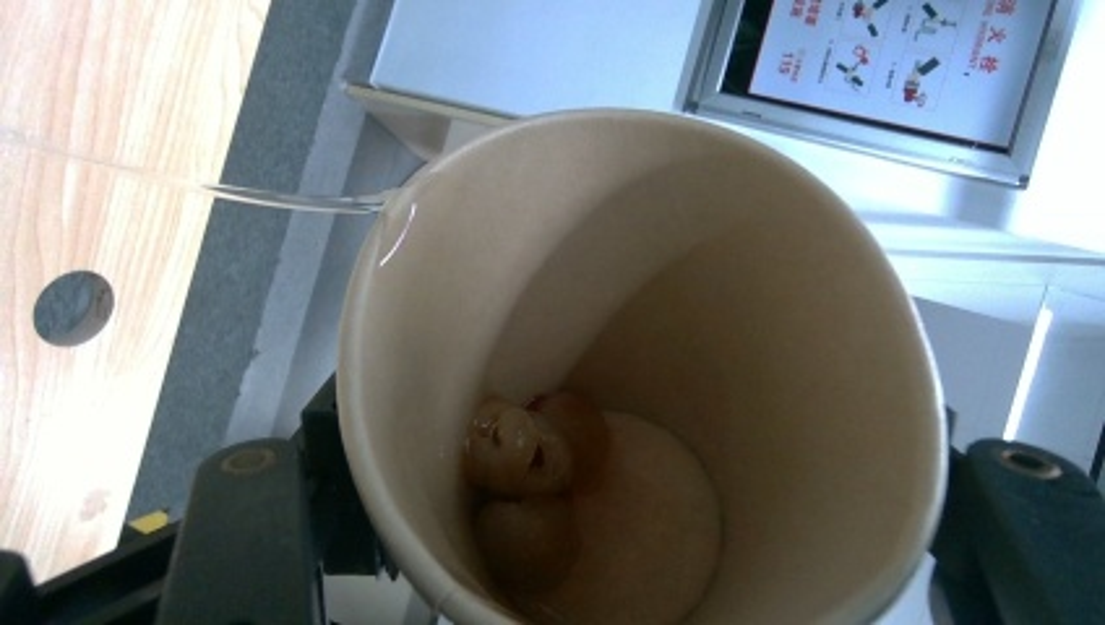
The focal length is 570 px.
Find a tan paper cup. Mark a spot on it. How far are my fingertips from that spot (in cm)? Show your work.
Where the fingertips would meet: at (595, 345), depth ≈ 11.2 cm
Tan paper cup: at (616, 256), depth ≈ 11.9 cm
Ahead = object depth - fingertip depth = 11.9 - 11.2 = 0.7 cm
Right of the fingertips ≈ 0.5 cm
Down from the fingertips ≈ -1.8 cm
Total distance = sqrt(ahead^2 + right^2 + down^2) = sqrt(0.7^2 + 0.5^2 + (-1.8)^2) = 2.0 cm
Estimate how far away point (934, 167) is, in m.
1.29
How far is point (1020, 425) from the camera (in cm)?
165.9
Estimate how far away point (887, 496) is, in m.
0.07
